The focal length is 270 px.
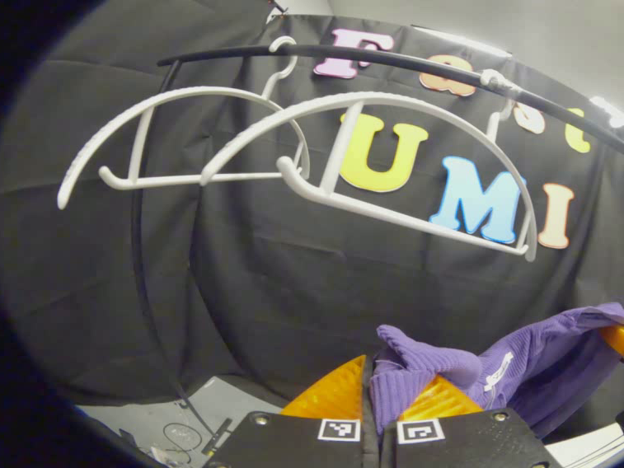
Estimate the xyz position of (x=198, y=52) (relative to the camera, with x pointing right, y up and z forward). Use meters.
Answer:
(-0.189, 0.283, 0.264)

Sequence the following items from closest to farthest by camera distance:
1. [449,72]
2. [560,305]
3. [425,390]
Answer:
[425,390] < [449,72] < [560,305]

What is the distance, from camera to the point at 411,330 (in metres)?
0.882

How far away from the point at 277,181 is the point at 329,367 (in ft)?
2.743

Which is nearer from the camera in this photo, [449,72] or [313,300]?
[449,72]

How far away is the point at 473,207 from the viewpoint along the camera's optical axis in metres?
0.822

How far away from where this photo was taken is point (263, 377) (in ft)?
3.300

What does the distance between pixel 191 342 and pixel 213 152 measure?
87.1 cm

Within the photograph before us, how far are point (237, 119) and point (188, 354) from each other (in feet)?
3.598

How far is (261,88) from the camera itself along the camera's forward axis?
3.016ft

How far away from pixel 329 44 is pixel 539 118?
3.326 ft

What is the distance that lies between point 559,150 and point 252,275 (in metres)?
1.424

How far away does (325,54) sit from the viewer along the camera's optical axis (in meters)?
0.215

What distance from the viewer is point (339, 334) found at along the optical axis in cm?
93.0

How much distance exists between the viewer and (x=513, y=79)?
713 mm

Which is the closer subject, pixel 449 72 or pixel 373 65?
pixel 449 72

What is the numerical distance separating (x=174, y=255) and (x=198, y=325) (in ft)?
1.116

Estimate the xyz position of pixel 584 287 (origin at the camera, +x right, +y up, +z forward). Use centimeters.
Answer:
(106.7, -28.5, 60.8)

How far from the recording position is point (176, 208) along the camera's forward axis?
87.8cm

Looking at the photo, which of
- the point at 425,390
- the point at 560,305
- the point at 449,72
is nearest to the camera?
the point at 425,390

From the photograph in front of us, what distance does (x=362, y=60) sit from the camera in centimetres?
20.7

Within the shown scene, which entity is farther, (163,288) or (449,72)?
(163,288)

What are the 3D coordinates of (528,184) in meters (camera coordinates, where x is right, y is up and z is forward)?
(0.839, 0.221, 0.757)
